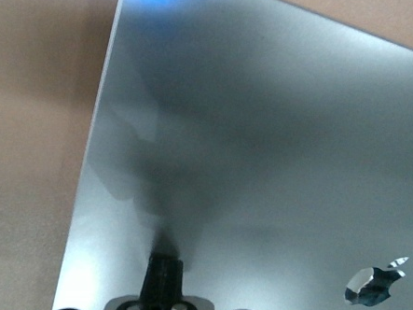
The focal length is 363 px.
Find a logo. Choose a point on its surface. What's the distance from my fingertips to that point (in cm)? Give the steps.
Where the fingertips would meet: pixel (164, 282), depth ≈ 16.4 cm
Logo: pixel (373, 284), depth ≈ 18.9 cm
Ahead = object depth - fingertip depth = 18.9 - 16.4 = 2.5 cm
Right of the fingertips ≈ 10.8 cm
Down from the fingertips ≈ 1.1 cm
Total distance = √(ahead² + right² + down²) = √(2.5² + 10.8² + 1.1²) = 11.1 cm
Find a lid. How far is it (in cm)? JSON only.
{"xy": [287, 142], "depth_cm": 14.1}
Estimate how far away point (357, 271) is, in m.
0.183
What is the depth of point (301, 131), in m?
0.140
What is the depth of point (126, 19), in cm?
11.2
